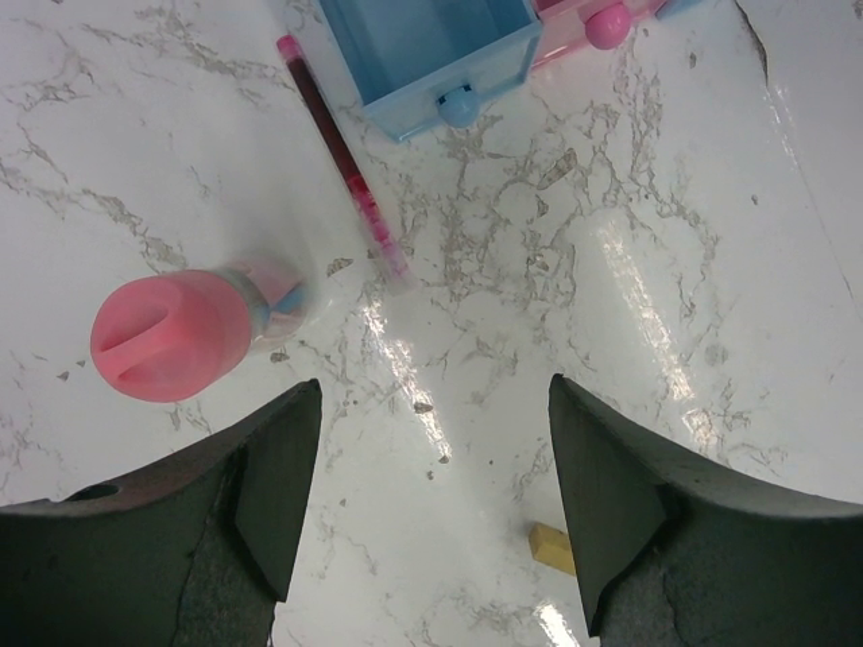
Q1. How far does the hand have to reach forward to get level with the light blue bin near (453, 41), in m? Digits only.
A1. 0.197

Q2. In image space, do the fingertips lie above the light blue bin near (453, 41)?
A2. no

